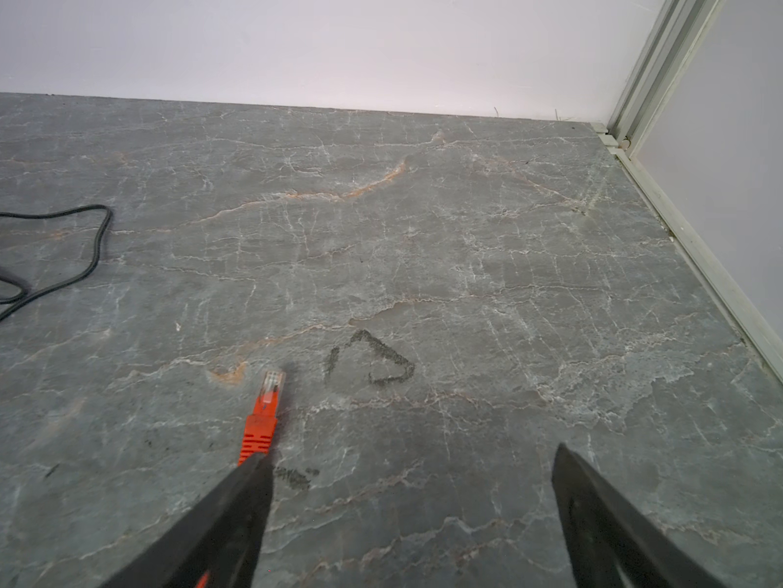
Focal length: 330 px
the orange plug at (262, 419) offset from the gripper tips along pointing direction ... 5.0 centimetres
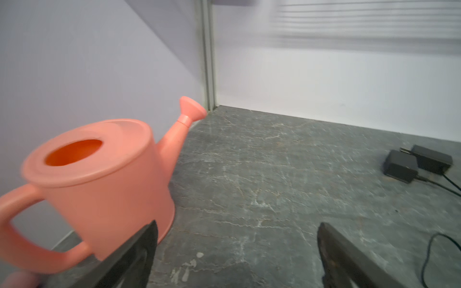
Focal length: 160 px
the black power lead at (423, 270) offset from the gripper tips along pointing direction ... 3.1 centimetres
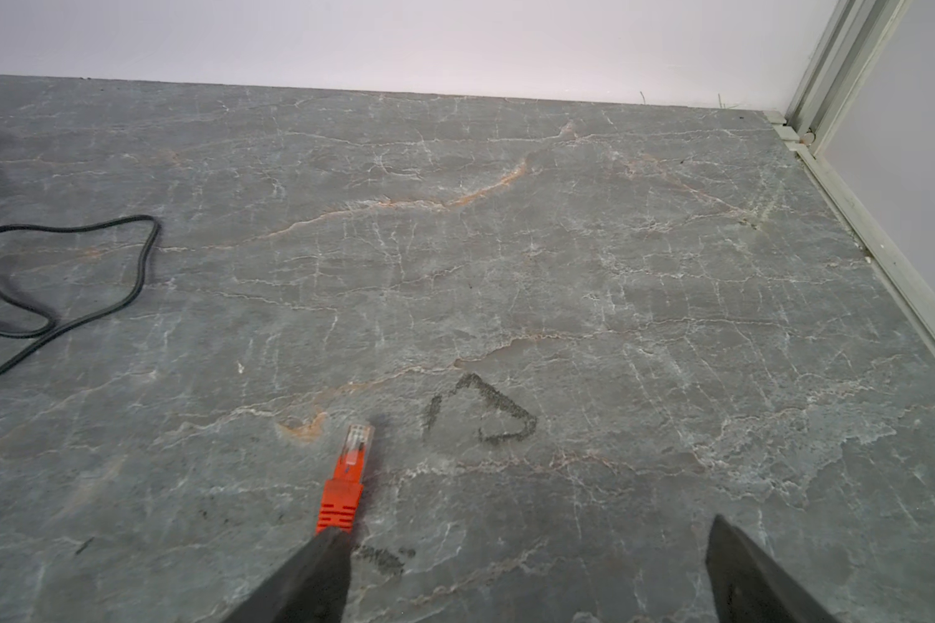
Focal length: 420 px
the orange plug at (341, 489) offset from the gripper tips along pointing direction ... 4.9 centimetres
